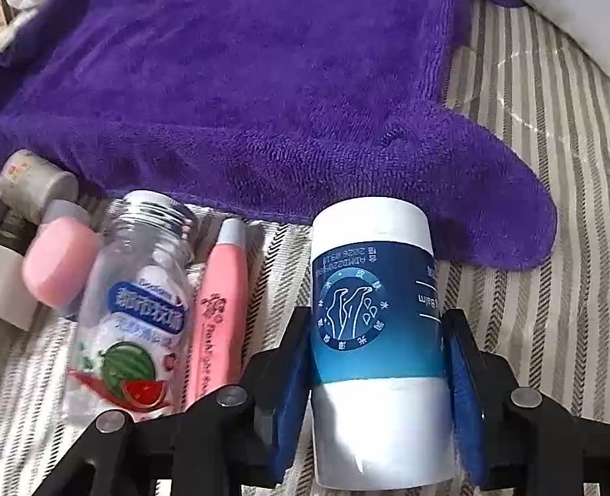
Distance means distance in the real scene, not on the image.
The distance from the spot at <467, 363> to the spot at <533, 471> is 1.3 inches.
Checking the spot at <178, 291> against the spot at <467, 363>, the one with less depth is the spot at <467, 363>.
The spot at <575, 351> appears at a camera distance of 4.3 inches.
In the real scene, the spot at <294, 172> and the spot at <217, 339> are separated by 2.2 inches, point to point.
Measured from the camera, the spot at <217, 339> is 4.9 inches away.
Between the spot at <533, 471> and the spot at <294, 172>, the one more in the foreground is the spot at <533, 471>.
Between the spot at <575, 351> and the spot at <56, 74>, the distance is 13.4 inches.
